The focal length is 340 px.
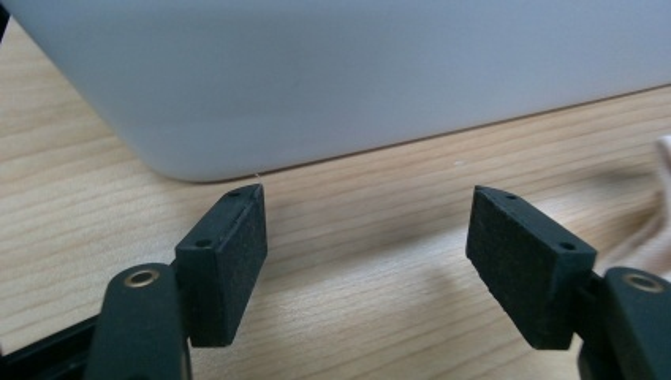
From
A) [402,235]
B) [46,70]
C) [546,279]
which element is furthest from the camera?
[46,70]

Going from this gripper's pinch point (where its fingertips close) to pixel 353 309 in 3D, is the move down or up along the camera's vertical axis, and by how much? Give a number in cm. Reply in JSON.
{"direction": "down", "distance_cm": 2.9}

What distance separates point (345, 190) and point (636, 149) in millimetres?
126

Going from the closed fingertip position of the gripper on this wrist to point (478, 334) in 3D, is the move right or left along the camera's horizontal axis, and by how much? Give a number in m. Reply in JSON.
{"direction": "right", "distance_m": 0.034}

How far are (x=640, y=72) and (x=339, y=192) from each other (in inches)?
5.35

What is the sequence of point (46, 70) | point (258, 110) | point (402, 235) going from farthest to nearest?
point (46, 70) > point (402, 235) > point (258, 110)

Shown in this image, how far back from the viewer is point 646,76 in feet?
0.485

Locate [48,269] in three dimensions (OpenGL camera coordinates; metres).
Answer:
(-0.091, -0.025, -0.108)

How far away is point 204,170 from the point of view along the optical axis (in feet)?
0.388

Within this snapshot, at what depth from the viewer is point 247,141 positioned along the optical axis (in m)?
0.110

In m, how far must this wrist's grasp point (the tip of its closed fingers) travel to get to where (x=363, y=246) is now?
0.012

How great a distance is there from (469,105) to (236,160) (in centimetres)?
8.6

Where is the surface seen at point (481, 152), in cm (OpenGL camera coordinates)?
(6.0, 1.5, -14.0)

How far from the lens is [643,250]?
119mm

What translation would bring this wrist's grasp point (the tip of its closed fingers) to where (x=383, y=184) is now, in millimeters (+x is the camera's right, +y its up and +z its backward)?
(9, 10, -17)

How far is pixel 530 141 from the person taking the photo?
0.144m

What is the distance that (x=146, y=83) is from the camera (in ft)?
0.276

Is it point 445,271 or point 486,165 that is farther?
point 486,165

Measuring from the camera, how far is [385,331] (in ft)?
0.339

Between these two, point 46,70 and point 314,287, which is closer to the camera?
point 314,287

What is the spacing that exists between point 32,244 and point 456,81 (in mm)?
149

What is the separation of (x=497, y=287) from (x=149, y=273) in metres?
0.077

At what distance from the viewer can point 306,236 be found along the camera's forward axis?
11.8 centimetres

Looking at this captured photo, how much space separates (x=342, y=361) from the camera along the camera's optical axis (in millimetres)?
99

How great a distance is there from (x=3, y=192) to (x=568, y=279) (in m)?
0.172

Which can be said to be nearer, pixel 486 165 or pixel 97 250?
pixel 97 250

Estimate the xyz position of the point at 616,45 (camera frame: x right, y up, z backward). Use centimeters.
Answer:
(9.8, 5.1, -12.0)
